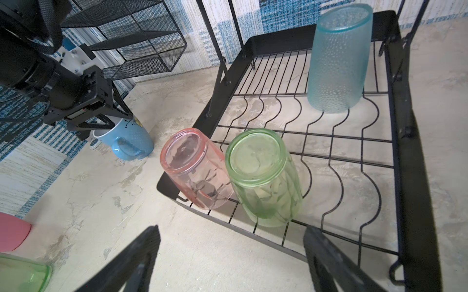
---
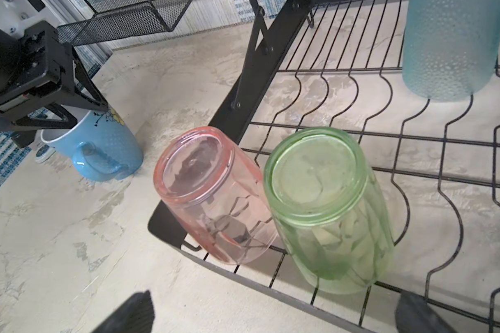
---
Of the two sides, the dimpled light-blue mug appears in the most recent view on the left.
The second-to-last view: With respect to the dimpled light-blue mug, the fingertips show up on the right side of the frame.
